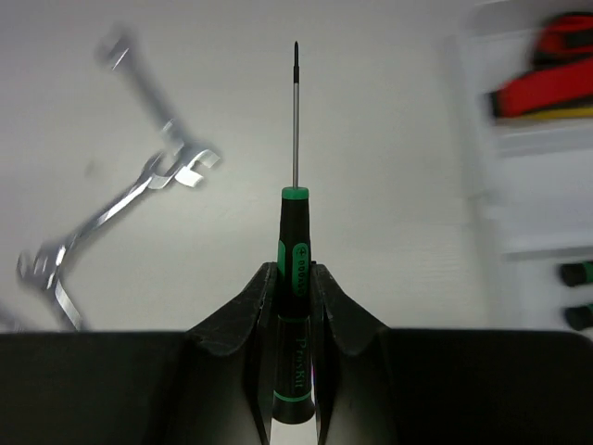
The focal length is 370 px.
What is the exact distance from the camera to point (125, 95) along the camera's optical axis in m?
0.330

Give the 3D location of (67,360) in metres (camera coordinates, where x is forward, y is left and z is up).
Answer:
(0.033, 0.020, -0.013)

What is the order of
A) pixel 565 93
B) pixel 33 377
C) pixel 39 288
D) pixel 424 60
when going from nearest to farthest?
pixel 33 377 → pixel 565 93 → pixel 424 60 → pixel 39 288

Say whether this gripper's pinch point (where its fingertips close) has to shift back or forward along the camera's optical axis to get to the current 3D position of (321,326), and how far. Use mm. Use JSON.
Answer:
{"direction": "back", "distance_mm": 63}

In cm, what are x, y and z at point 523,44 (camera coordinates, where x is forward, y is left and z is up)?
(28.7, -18.3, 14.1)

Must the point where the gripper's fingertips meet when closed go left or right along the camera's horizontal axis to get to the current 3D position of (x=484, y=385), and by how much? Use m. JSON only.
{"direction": "right", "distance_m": 0.016}

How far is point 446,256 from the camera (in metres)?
0.282

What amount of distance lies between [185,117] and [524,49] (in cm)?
28.4

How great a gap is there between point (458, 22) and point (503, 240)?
18.1 centimetres

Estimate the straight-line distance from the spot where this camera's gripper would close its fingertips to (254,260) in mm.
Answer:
155

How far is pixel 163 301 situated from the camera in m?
0.307

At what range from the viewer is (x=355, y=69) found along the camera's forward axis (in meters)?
0.306

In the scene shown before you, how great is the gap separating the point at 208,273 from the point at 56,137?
194 millimetres

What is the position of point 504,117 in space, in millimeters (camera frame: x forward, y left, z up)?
(277, -162, 80)

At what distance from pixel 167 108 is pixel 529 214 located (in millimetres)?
310

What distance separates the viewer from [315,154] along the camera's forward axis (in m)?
0.303

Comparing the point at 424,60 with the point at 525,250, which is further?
the point at 424,60

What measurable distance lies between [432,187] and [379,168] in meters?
0.044

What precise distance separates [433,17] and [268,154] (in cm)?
17.9

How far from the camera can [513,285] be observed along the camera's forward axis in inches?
10.70

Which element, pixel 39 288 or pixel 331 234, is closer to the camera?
pixel 331 234

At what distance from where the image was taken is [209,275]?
0.304 meters

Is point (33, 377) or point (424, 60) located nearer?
point (33, 377)

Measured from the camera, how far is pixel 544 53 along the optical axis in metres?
0.270

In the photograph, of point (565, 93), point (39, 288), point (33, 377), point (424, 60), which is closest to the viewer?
point (33, 377)

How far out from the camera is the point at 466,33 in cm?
29.3

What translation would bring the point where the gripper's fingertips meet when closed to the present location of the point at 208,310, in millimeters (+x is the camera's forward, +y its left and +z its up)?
(152, 70, -53)
